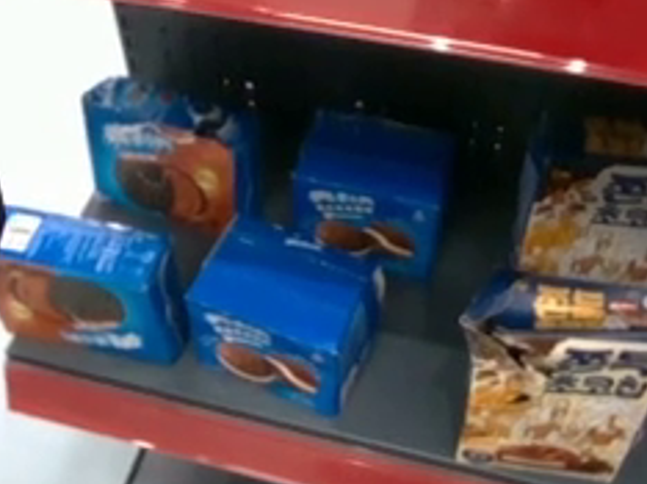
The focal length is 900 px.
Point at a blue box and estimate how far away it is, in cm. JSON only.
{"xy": [371, 172], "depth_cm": 65.7}
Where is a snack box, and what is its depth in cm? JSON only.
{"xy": [175, 145], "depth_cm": 67.8}
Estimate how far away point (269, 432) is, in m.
0.627
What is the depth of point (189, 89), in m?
0.791
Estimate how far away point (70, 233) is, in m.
0.612
